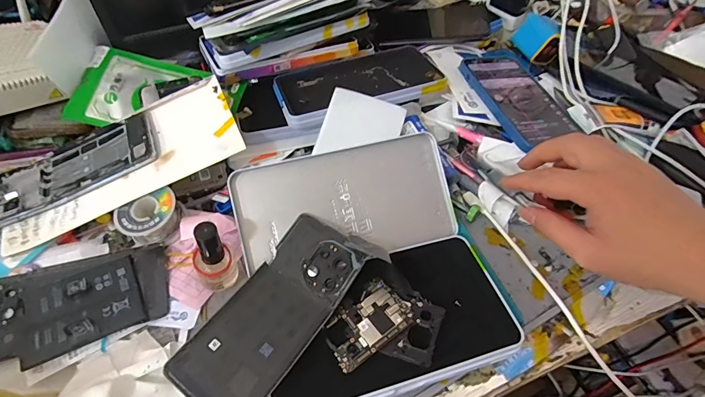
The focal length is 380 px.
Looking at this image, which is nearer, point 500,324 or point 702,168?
point 500,324

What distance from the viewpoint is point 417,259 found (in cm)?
32.4

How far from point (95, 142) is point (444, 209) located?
1.188 ft

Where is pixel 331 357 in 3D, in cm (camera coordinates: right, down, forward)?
(-1.6, 11.5, 27.3)

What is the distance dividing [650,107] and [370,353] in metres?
0.419

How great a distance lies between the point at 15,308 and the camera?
11.57 inches

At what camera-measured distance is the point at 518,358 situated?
0.299 meters

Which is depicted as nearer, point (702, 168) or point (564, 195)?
point (564, 195)

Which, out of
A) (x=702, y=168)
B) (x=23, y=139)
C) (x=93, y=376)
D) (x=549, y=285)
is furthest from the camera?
(x=702, y=168)

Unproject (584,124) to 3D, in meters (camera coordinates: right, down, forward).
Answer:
(0.258, -0.083, 0.429)

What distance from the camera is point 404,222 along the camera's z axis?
0.347 metres

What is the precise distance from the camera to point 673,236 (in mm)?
250

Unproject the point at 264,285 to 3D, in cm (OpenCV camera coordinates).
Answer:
(-7.1, 7.0, 30.1)

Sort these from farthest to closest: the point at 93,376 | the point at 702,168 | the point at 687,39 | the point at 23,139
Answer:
the point at 687,39, the point at 702,168, the point at 23,139, the point at 93,376

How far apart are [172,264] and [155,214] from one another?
4.7 centimetres

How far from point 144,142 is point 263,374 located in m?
0.252

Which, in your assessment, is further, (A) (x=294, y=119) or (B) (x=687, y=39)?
(B) (x=687, y=39)

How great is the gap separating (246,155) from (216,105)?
5.9 cm

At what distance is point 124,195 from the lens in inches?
13.54

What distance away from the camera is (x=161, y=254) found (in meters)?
0.338

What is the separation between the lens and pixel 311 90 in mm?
447

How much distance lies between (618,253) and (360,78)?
0.318 meters

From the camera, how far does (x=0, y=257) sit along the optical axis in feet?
1.060
